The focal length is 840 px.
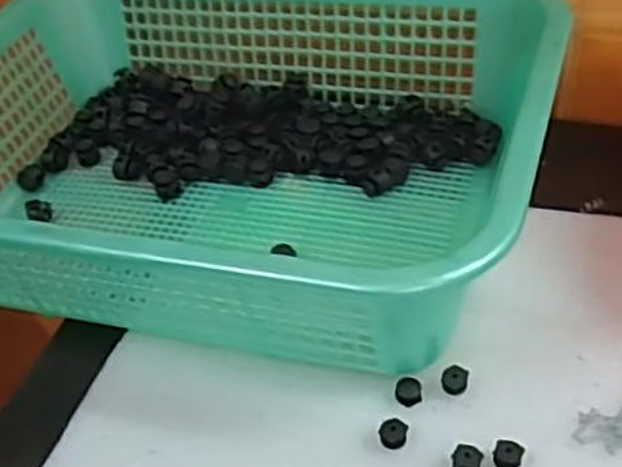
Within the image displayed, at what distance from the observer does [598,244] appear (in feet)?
1.661

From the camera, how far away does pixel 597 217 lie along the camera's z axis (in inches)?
20.64

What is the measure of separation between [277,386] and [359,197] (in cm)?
15.4

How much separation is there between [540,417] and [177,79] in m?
0.377

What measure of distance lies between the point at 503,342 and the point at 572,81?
23.9cm

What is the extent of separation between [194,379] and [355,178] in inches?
6.95

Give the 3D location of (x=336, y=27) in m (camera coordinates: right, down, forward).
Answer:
(0.018, -0.145, 0.608)

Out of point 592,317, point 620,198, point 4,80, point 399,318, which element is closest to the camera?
point 399,318

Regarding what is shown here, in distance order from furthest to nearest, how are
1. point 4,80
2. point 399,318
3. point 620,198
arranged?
point 4,80
point 620,198
point 399,318

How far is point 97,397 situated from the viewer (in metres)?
0.454

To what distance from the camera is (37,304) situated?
48.3cm

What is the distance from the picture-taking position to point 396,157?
559 mm

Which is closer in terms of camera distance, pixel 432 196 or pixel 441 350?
pixel 441 350

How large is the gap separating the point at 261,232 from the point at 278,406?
12.9cm

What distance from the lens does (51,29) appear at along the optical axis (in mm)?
632

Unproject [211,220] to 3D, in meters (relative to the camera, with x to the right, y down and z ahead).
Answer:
(-0.064, -0.008, 0.545)

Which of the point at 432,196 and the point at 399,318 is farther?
the point at 432,196

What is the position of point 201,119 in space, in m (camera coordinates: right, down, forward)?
(-0.078, -0.081, 0.605)

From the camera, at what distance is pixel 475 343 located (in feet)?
1.484

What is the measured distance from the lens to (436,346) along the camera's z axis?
42.8 centimetres

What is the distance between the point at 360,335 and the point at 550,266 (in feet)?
0.487

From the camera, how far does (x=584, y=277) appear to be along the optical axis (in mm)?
486

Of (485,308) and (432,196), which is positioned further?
(432,196)
